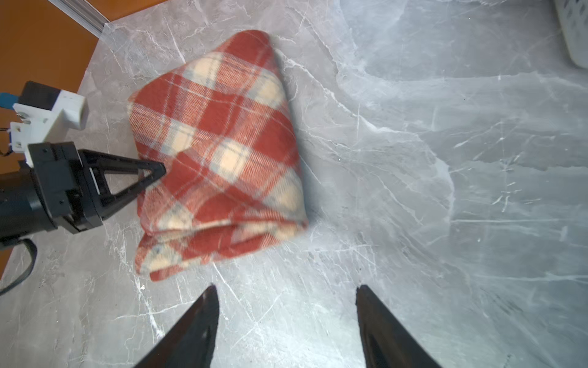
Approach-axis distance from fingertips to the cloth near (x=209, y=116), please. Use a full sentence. Along where the gripper points, the separation between its tips and the cloth near (x=209, y=116) is 20.1 centimetres.
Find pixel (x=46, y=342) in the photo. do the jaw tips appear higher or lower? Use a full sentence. In the photo, the jaw tips appear higher than pixel (x=46, y=342).
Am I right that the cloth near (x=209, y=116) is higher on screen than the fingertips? Yes.
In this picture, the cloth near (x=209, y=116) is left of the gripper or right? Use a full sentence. Relative to the gripper, the cloth near (x=209, y=116) is on the left.
